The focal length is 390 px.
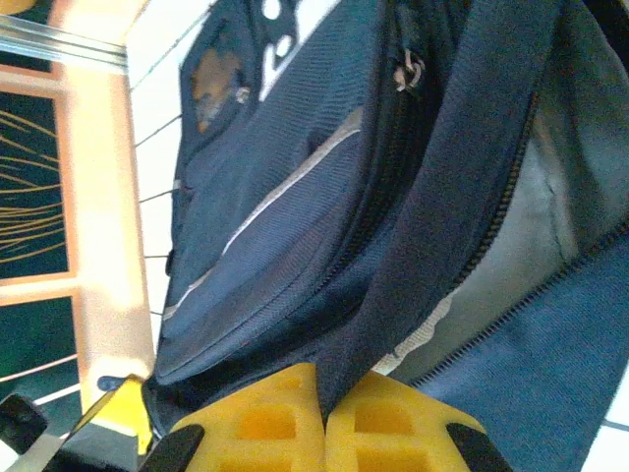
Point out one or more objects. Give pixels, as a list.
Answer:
- backpack (294, 196)

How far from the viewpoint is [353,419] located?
6.6 centimetres

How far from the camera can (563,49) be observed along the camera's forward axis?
7.20 inches

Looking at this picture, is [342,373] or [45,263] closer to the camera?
[342,373]

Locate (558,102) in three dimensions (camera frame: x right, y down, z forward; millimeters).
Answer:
(121, -68, 191)

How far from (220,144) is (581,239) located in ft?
0.953

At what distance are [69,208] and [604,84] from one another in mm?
768

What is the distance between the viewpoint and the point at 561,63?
18.5 centimetres

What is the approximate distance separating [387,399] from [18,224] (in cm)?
76.3

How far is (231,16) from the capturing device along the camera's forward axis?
0.350 meters

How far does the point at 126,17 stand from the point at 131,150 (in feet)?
0.731

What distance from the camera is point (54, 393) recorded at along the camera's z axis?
0.664m

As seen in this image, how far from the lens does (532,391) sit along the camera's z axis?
20.9 centimetres

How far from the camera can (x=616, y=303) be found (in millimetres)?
185

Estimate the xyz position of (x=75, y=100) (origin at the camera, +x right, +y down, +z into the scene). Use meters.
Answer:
(-0.436, -0.254, 0.701)

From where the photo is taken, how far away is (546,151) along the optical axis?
0.203 m

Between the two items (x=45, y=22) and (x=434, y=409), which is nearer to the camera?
(x=434, y=409)
